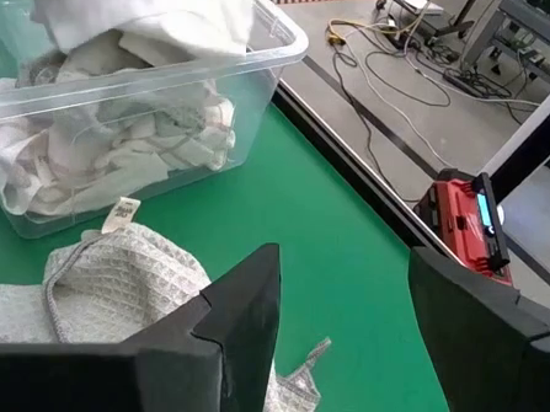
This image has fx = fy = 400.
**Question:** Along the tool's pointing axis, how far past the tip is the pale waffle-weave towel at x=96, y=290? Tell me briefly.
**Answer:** The pale waffle-weave towel at x=96, y=290 is 11.9 centimeters ahead.

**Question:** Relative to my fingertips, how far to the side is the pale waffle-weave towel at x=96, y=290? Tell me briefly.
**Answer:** Probably 14.8 centimeters left.

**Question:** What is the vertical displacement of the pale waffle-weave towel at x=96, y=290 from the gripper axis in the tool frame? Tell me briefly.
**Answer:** Jog 9.2 centimeters down.

